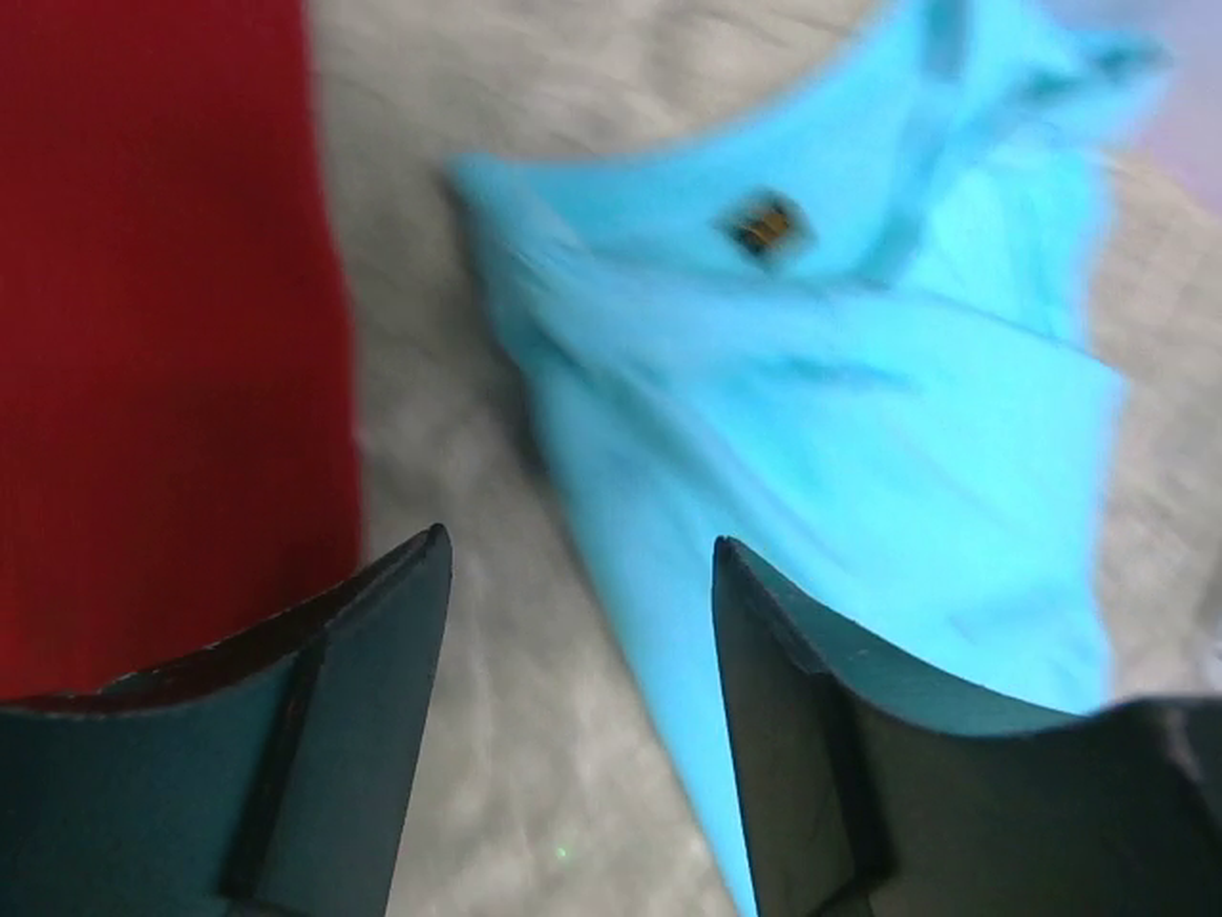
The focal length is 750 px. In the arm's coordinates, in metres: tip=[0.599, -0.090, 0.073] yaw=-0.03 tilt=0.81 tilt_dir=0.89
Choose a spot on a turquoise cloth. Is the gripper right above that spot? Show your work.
Turquoise cloth: pixel (875, 402)
Going straight down, the gripper lands at: (487, 491)
Offset right in the picture: about 0.126 m
Offset up in the picture: about 0.014 m
Picture right, in the arm's axes = (cos(yaw), sin(yaw)) = (cos(-0.03), sin(-0.03)) = (1.000, -0.030)
Picture up, in the arm's axes = (-sin(yaw), cos(yaw)) = (0.030, 1.000)
Move = offset right * picture right + offset up * picture up = 0.126 * (1.000, -0.030) + 0.014 * (0.030, 1.000) = (0.126, 0.010) m
Target = tip + move = (0.599, -0.090) + (0.126, 0.010) = (0.725, -0.080) m
Length of the move = sqrt(0.126^2 + 0.010^2) = 0.126 m
Lined up (within 0.02 m)? 0.126 >= 0.02, so no
